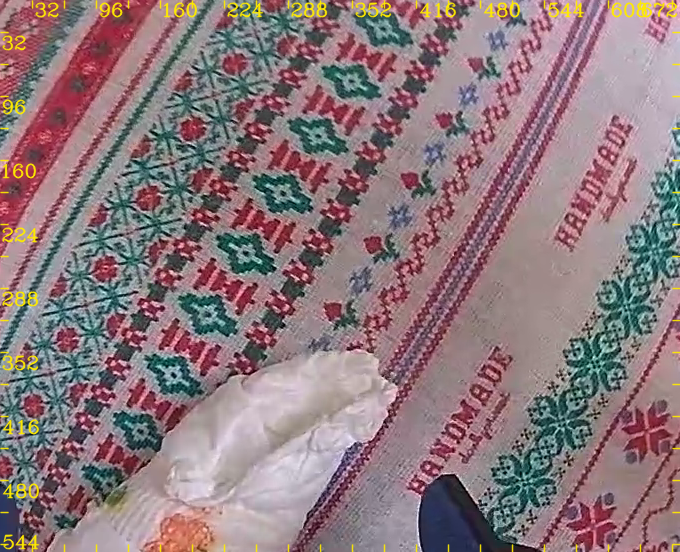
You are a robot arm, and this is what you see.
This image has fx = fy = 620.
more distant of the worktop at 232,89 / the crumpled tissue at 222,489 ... worktop
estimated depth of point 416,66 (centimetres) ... 15.9
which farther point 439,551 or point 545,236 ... point 545,236
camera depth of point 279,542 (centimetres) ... 12.7
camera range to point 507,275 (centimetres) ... 15.3
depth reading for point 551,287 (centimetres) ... 15.2
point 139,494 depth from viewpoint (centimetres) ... 12.7
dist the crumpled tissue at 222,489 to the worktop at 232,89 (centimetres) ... 10.3
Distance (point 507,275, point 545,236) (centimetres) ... 1.5
